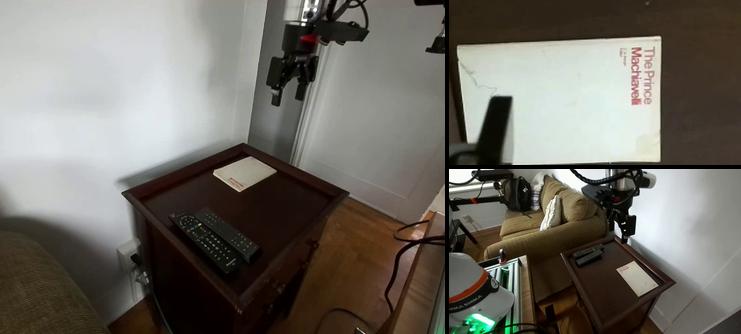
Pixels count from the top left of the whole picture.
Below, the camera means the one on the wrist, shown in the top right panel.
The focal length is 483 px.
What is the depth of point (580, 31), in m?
0.445
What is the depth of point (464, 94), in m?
0.462
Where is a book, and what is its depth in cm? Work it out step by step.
Location: (565, 103)
Edge pixels: (463, 104), (660, 99)
Size in pixels = √((660 - 463)² + (104 - 99)²) = 197 px
Physical size ≈ 19.0 cm
Depth = focal length × physical size / size in pixels = 483 × 19.0 / 197 = 46.6 cm
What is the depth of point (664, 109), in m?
0.471
